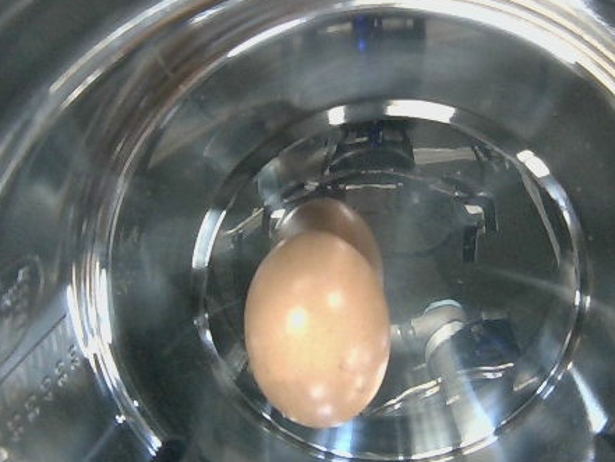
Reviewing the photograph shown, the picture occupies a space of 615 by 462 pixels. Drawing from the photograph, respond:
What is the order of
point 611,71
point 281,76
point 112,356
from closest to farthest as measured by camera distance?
point 611,71
point 281,76
point 112,356

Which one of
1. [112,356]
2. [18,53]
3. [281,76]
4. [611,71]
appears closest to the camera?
[18,53]

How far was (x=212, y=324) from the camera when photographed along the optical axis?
0.763 ft

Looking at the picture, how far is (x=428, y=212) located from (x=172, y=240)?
8.7cm

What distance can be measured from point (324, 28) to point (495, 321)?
0.384 ft

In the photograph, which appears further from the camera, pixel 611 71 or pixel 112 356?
pixel 112 356

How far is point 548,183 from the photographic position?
0.684 ft

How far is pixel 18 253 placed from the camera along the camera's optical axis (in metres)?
0.163

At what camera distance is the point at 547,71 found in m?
0.185

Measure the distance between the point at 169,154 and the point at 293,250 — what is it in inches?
1.95

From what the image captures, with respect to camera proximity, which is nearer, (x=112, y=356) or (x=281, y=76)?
(x=281, y=76)

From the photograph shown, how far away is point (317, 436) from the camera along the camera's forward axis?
239mm

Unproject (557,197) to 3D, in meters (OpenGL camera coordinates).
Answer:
(0.083, 0.011, -0.209)

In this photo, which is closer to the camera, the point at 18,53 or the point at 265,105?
the point at 18,53

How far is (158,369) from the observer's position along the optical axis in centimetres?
22.7

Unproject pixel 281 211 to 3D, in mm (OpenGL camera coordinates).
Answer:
(-9, 7, -219)

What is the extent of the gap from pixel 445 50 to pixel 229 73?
6.4cm

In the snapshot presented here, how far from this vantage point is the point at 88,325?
207 millimetres

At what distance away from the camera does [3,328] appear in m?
0.165

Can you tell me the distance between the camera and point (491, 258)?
21.9 centimetres

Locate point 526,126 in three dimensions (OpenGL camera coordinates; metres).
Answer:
(0.070, 0.033, -0.201)

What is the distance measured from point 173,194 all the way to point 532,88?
4.60 inches

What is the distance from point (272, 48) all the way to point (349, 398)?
103 mm
